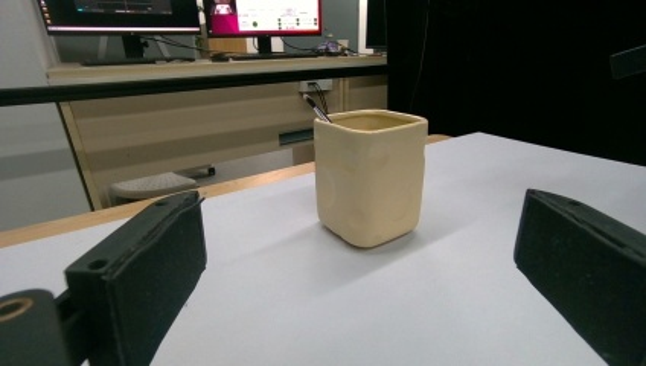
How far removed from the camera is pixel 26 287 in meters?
0.26

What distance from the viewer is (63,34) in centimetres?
134.5

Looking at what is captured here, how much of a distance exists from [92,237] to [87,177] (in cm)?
107.5

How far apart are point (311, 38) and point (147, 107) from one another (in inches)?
64.41

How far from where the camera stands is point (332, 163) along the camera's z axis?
288mm

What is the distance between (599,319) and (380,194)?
0.21 m

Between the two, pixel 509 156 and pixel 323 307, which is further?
pixel 509 156

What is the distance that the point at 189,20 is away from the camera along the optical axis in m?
1.55

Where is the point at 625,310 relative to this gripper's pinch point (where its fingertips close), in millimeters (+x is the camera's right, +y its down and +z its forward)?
(48, 17, -51)

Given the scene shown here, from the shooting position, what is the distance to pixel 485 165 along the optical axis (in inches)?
19.61

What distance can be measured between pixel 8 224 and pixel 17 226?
23 mm

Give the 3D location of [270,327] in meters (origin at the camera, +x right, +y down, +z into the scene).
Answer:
(-0.035, 0.095, 0.219)

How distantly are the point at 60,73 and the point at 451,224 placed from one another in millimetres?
1273

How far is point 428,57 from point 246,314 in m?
1.19

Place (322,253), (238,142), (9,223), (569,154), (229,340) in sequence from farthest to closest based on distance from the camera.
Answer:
(238,142), (9,223), (569,154), (322,253), (229,340)

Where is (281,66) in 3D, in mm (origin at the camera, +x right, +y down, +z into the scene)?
(-179, -494, 1394)

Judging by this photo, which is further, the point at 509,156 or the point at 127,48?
the point at 127,48

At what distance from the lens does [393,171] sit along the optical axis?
0.27 meters

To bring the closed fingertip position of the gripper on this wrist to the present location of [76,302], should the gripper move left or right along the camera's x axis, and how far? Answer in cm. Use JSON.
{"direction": "left", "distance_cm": 5.2}

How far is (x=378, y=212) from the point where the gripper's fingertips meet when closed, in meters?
0.17

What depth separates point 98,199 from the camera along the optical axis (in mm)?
1242

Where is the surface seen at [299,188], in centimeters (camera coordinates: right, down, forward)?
(-3.2, 0.7, 43.6)

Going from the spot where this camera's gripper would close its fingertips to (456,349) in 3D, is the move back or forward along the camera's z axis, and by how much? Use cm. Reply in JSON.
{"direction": "forward", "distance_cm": 8.5}

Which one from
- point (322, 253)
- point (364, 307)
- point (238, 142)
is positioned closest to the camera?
point (364, 307)

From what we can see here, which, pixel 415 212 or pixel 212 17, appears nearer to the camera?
pixel 415 212

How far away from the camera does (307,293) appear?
0.25 metres

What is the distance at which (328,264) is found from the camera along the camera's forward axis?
0.921 feet
